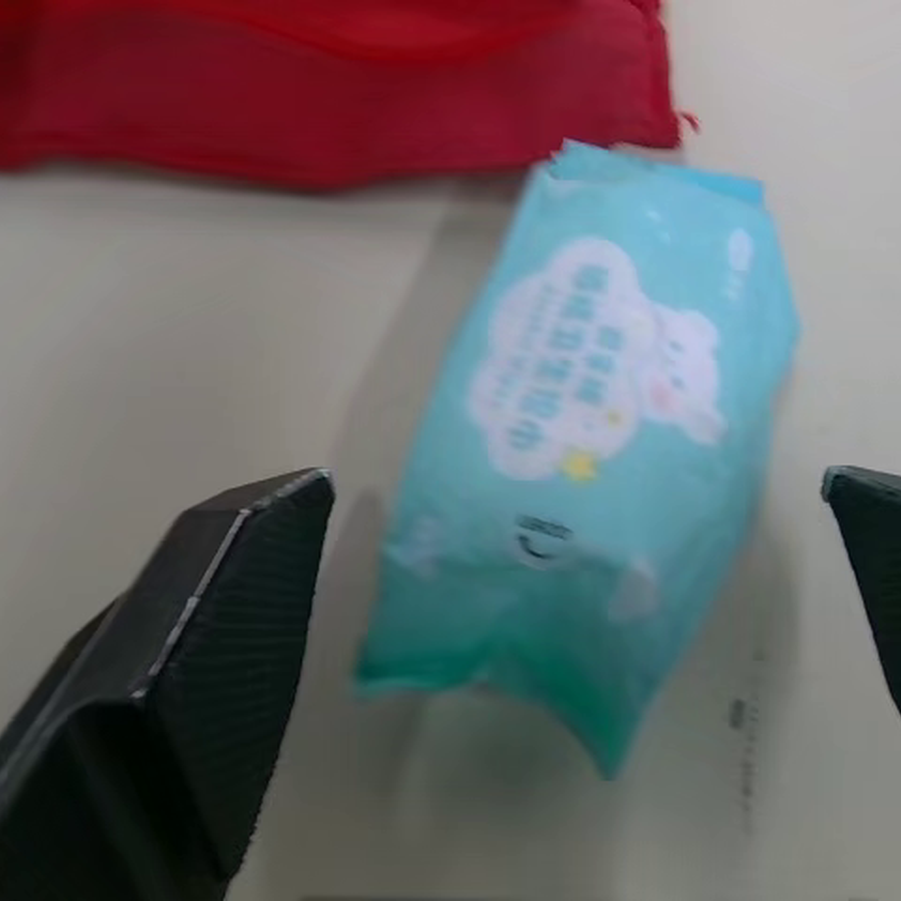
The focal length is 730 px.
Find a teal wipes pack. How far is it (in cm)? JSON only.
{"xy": [582, 487], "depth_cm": 9.2}
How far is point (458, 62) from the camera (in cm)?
15.3
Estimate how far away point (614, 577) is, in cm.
9.1
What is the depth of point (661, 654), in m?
0.091
